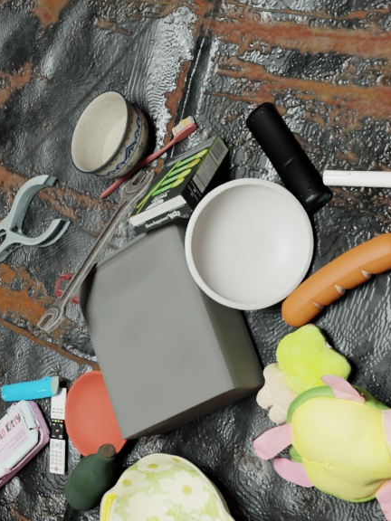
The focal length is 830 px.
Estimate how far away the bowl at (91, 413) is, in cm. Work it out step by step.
Edges: (89, 371), (118, 452)
Physical span ≈ 11.8 cm
Span in pixels = √((118 − 89)² + (452 − 371)²) = 86 px
Distance = focal length × physical span ÷ span in pixels = 830 × 11.8 ÷ 86 = 113.9 cm
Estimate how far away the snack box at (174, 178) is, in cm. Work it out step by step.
Edges: (216, 135), (146, 231)
Physical span ≈ 14.4 cm
Span in pixels = √((216 − 146)² + (231 − 135)²) = 119 px
Distance = focal length × physical span ÷ span in pixels = 830 × 14.4 ÷ 119 = 100.4 cm
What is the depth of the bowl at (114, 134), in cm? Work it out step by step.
Edges: (109, 91), (109, 177)
Physical span ≈ 11.5 cm
Span in pixels = 177 − 91 = 86 px
Distance = focal length × physical span ÷ span in pixels = 830 × 11.5 ÷ 86 = 111.0 cm
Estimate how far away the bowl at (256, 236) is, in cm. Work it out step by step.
Edges: (249, 178), (249, 310)
Physical span ≈ 15.4 cm
Span in pixels = 310 − 178 = 132 px
Distance = focal length × physical span ÷ span in pixels = 830 × 15.4 ÷ 132 = 96.8 cm
